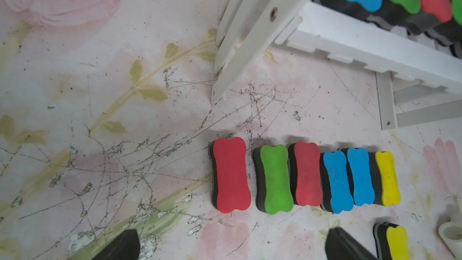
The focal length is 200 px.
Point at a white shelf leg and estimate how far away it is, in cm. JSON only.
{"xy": [386, 105], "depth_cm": 32.1}
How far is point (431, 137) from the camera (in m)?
0.366
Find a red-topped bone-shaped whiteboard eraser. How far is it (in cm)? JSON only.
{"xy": [231, 197], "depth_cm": 20.3}
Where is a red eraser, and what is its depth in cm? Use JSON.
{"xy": [304, 152], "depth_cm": 24.5}
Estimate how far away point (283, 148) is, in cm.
23.4
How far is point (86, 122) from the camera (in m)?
0.189
